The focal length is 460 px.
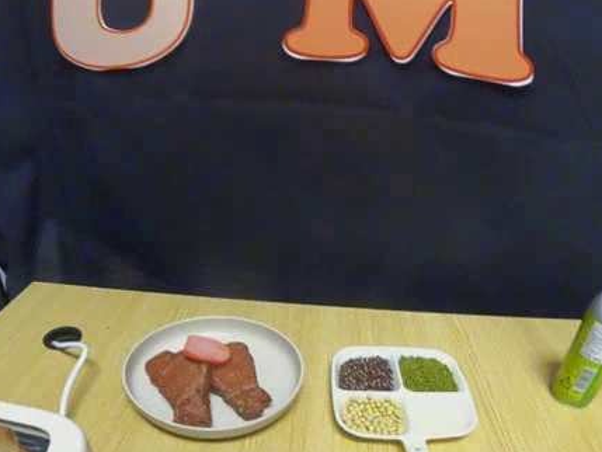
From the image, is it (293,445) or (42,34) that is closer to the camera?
(293,445)

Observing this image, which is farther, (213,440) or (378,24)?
(378,24)

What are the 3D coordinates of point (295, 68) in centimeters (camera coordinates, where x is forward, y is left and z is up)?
(64.0, 0.5, 26.7)

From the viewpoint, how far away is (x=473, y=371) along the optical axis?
52.2 centimetres

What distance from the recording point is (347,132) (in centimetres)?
67.0

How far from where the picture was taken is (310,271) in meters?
0.762

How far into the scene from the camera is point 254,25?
619 millimetres

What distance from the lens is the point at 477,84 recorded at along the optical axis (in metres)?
0.613

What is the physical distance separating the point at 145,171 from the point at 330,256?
35.1cm

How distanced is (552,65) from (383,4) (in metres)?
0.264

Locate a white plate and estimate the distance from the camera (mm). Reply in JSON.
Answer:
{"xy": [277, 360], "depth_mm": 506}

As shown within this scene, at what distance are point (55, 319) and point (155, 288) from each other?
26.9 cm

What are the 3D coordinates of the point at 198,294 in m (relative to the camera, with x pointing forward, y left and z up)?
(0.820, 0.188, -0.141)

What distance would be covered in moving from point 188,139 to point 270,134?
13.3 cm

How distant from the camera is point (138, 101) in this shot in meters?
0.697

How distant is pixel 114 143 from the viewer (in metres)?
0.736

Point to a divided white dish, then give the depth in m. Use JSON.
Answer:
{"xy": [445, 419], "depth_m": 0.418}

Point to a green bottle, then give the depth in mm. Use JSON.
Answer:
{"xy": [595, 340], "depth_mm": 418}

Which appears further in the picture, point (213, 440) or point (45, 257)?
point (45, 257)

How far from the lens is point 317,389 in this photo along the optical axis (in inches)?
18.69
